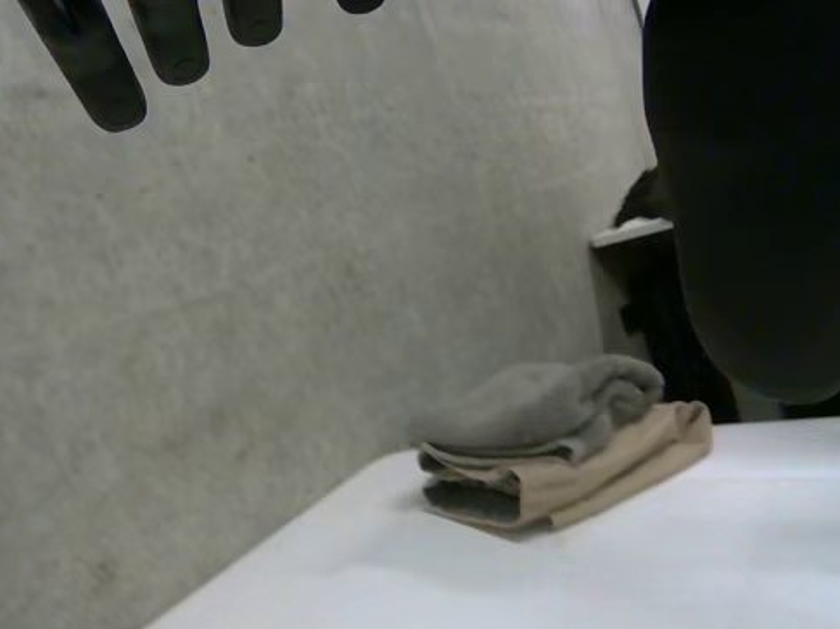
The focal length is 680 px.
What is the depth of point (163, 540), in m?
0.728
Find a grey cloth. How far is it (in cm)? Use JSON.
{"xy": [560, 410], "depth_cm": 61.6}
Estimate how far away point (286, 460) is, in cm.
87.8
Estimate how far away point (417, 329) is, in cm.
114.3
